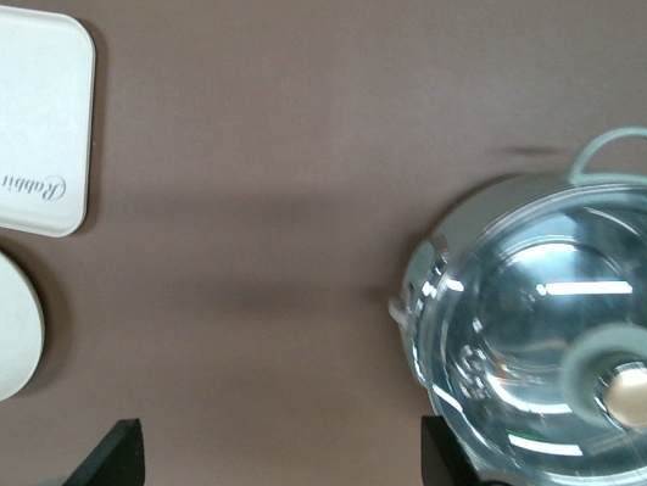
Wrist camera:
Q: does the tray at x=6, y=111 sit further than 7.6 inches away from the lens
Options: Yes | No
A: Yes
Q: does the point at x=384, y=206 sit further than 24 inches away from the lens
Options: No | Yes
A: No
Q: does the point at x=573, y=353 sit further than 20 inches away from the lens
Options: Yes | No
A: No
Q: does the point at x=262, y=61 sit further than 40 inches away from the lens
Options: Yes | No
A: No
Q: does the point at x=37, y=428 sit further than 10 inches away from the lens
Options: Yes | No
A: Yes
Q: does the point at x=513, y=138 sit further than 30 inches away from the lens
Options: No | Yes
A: No
